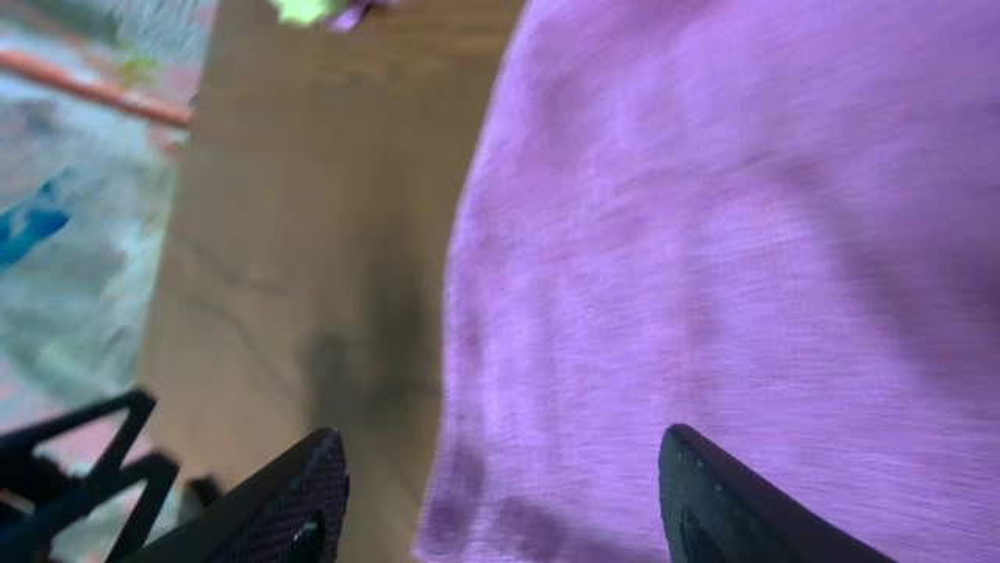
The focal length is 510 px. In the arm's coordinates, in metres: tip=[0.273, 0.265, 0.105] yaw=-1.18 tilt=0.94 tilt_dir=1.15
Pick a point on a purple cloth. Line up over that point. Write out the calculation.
Purple cloth: pixel (724, 271)
Where the gripper would land: (722, 428)
Gap right in the picture ≈ 0.005 m
Gap up in the picture ≈ 0.055 m
Picture right, in the arm's axes = (cos(yaw), sin(yaw)) = (cos(-1.18), sin(-1.18)) = (0.381, -0.925)
Picture up, in the arm's axes = (-sin(yaw), cos(yaw)) = (0.925, 0.381)
Move = gap right × picture right + gap up × picture up = 0.005 × (0.381, -0.925) + 0.055 × (0.925, 0.381) = (0.053, 0.016) m
Goal = tip + move = (0.273, 0.265) + (0.053, 0.016) = (0.326, 0.281) m
Length of the move = √(0.053² + 0.016²) = 0.055 m
Already lined up (within 0.02 m)? 0.055 ≥ 0.02, so no
